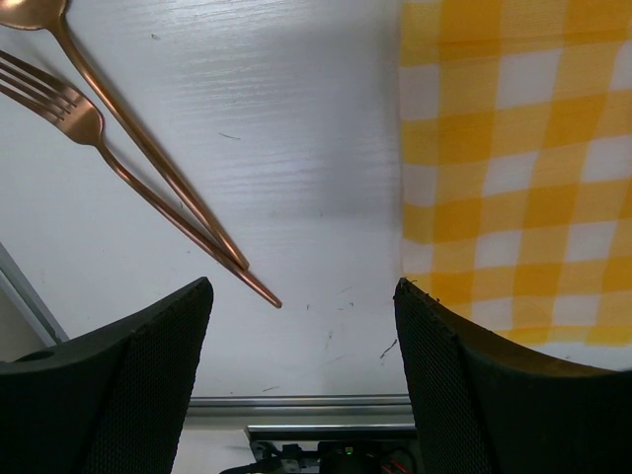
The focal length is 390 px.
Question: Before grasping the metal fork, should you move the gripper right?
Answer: no

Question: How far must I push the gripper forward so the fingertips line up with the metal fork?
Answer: 9.8cm

